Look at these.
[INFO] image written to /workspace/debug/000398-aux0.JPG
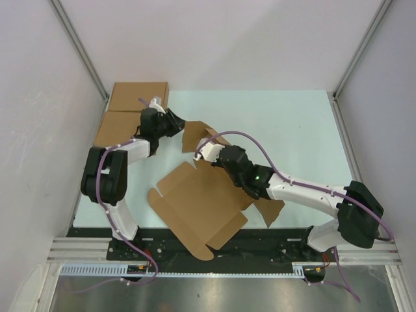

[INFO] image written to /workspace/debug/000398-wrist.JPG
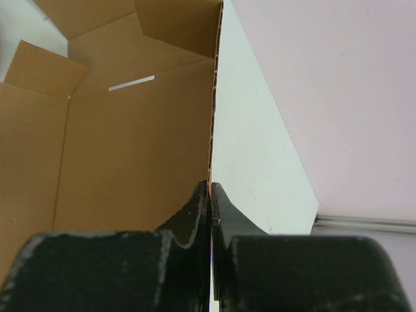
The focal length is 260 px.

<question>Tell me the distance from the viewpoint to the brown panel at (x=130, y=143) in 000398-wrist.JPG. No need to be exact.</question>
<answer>24cm.</answer>
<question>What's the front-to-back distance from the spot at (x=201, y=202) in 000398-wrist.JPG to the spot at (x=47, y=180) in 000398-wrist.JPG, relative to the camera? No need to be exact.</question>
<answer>16cm.</answer>
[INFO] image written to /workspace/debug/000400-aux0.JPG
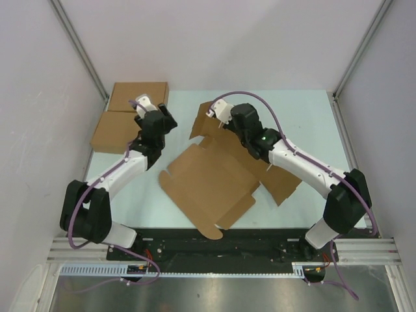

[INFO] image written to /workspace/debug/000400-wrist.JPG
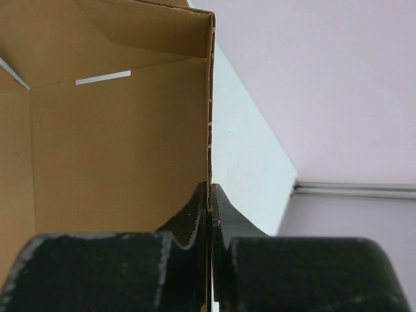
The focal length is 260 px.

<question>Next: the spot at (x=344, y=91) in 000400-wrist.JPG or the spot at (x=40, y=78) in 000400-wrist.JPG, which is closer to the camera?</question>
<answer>The spot at (x=40, y=78) in 000400-wrist.JPG.</answer>
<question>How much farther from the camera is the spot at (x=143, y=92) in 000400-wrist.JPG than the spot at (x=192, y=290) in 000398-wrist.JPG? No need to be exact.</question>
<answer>13cm.</answer>
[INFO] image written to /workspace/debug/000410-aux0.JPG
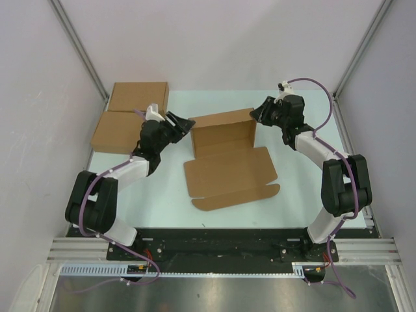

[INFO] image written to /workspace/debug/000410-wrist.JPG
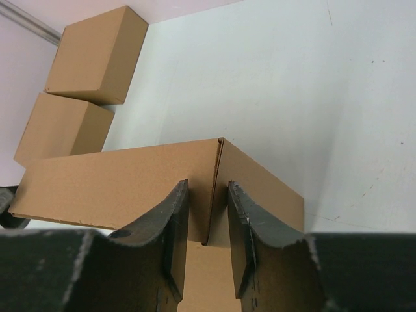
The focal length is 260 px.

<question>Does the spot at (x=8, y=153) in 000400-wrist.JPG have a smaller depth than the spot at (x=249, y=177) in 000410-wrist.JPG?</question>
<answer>No.</answer>
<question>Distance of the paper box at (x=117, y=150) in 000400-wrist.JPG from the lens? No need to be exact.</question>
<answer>20cm.</answer>
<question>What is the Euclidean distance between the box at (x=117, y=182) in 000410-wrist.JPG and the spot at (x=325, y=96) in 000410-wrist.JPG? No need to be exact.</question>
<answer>25cm.</answer>
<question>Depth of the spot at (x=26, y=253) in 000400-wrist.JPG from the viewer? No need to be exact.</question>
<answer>3cm.</answer>
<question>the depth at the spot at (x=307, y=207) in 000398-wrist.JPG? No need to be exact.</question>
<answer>71cm.</answer>
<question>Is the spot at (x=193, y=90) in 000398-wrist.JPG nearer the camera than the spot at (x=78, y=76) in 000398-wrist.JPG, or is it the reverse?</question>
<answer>The spot at (x=193, y=90) in 000398-wrist.JPG.</answer>
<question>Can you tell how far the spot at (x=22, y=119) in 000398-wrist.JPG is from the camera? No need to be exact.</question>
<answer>25cm.</answer>
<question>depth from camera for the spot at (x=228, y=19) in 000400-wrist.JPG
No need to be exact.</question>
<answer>46cm.</answer>
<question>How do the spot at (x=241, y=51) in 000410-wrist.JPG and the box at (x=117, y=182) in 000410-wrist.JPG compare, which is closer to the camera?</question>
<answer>The box at (x=117, y=182) in 000410-wrist.JPG.</answer>
